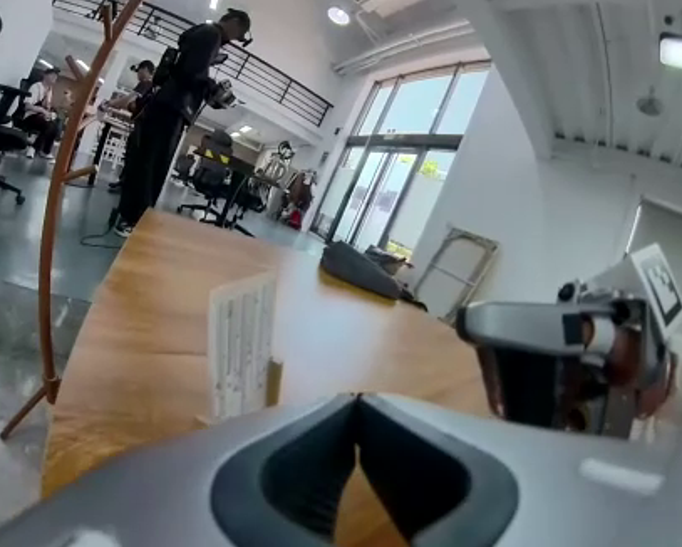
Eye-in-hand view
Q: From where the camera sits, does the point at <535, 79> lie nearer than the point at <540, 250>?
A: Yes
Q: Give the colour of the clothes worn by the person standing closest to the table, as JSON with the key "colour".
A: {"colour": "black"}
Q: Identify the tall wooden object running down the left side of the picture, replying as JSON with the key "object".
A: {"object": "coat stand"}
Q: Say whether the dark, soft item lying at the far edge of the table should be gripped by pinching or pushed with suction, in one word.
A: Pinching
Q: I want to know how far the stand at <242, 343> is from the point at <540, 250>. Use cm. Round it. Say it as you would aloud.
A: Three hundred eleven centimetres
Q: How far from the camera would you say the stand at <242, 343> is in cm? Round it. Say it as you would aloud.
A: Sixteen centimetres
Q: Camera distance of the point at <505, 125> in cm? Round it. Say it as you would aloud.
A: Two hundred seventy-three centimetres
